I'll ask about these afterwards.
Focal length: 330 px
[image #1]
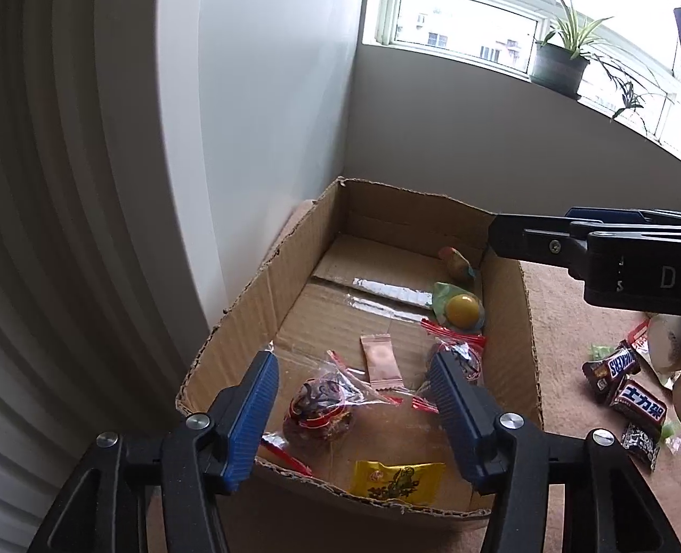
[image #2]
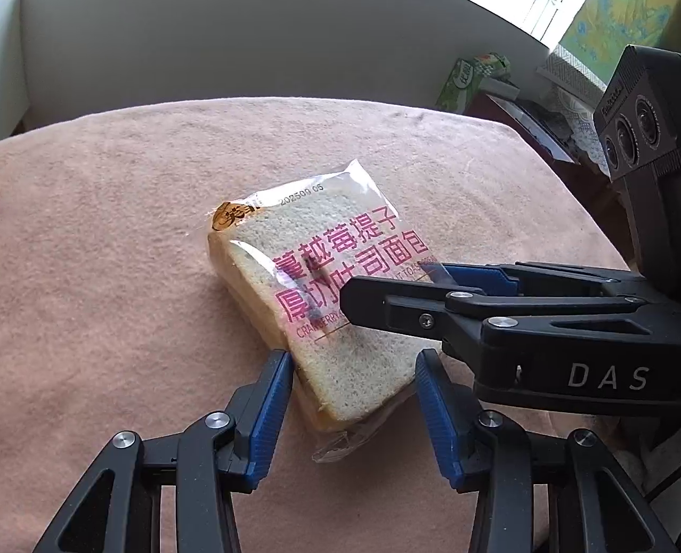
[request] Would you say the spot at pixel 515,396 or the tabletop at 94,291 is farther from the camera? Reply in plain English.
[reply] The tabletop at 94,291 is the more distant one.
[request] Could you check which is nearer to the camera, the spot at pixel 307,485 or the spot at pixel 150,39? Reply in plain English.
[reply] It looks like the spot at pixel 307,485 is nearer.
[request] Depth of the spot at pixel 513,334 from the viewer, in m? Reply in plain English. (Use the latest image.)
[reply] Looks like 0.061 m.
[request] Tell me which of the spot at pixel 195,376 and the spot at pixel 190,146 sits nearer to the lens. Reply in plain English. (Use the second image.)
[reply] The spot at pixel 195,376 is nearer the lens.
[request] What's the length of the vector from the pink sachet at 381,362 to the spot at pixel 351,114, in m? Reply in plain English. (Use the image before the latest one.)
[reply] It's about 0.667 m.
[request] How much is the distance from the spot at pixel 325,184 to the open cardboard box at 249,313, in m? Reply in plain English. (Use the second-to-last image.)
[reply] I'd say 0.434 m.
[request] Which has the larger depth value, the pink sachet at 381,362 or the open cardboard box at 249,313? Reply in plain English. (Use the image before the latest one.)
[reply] I'd go with the pink sachet.
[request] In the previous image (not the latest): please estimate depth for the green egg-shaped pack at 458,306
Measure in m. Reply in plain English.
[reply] Its depth is about 0.249 m.
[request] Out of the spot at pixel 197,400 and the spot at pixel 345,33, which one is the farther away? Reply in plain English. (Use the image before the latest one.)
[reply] The spot at pixel 345,33, by depth.
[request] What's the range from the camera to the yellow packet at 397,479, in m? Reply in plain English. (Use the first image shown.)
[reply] Roughly 0.145 m.
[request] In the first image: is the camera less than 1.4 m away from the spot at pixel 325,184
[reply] Yep.
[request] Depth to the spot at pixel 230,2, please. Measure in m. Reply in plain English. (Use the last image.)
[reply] Approximately 0.467 m.
